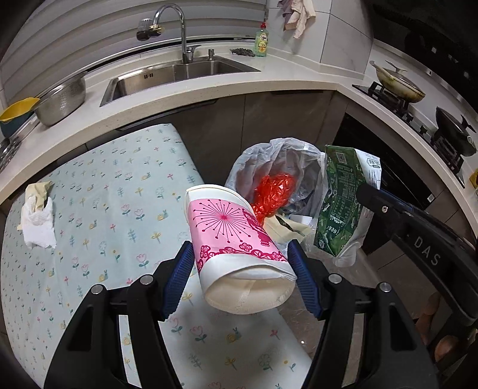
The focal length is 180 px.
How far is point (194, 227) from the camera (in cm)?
10.9
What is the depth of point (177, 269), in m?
0.080
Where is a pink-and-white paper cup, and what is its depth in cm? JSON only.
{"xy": [233, 239], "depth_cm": 9.7}
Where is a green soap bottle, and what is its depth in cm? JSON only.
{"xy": [261, 42], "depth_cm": 75.1}
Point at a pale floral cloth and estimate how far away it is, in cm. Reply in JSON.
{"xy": [105, 194], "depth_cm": 27.8}
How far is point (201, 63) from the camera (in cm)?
73.0
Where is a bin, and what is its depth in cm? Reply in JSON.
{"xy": [268, 155], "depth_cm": 36.3}
